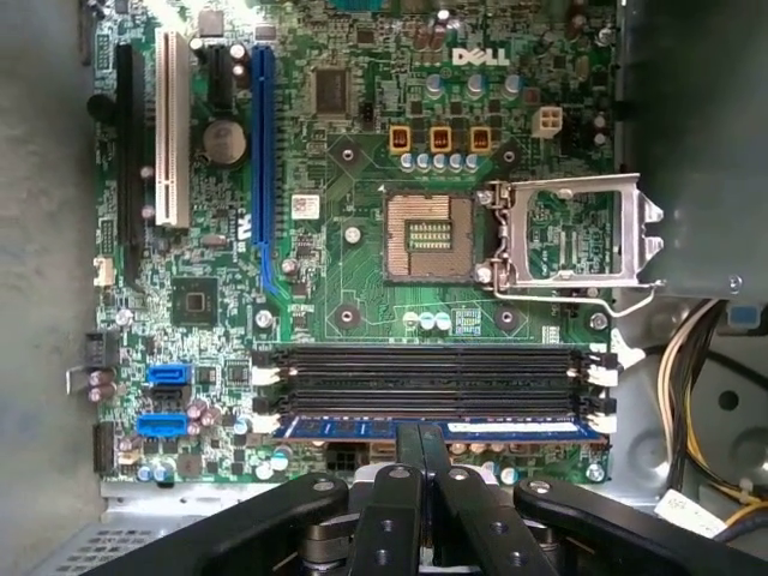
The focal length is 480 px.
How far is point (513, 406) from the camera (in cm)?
21.9
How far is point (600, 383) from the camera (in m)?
0.207
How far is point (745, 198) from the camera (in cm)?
15.2
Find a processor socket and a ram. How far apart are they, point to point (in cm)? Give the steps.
Processor socket: pixel (421, 234), depth: about 22.1 cm
Ram: pixel (503, 427), depth: about 20.0 cm
Difference across the image: about 9.0 cm
Depth difference = 22.1 - 20.0 = 2.1 cm
Total distance = sqrt(difference across the image^2 + depth difference^2) = sqrt(9.0^2 + 2.1^2) = 9.2 cm
